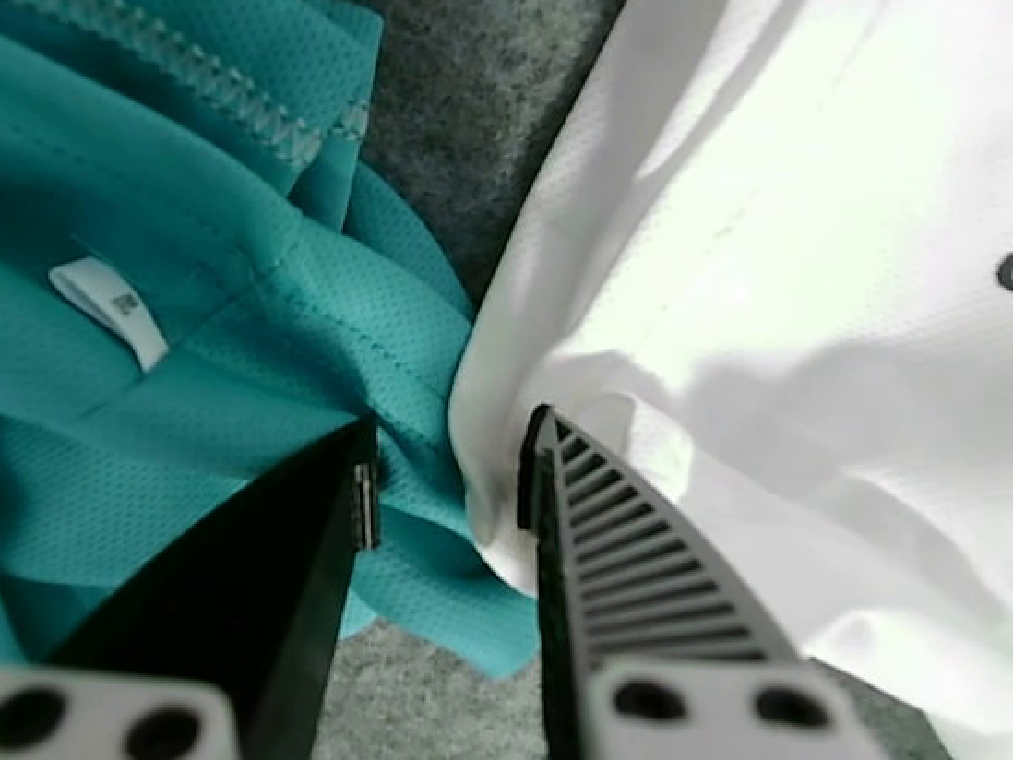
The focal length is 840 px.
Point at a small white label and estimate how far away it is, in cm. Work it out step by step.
Pixel: (87, 285)
Opposite edges: (69, 263), (163, 357)
Apparent size = sqrt((163 - 69)^2 + (357 - 263)^2) = 133 px
Physical size ≈ 1.8 cm
Distance = focal length * physical size / apparent size = 840 * 1.8 / 133 = 11.4 cm
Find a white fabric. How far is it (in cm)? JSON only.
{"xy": [761, 242], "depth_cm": 12.6}
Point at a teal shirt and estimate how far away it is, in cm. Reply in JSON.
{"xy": [72, 78], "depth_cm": 9.5}
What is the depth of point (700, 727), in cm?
7.1
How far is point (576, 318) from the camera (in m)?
0.122
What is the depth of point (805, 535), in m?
0.141
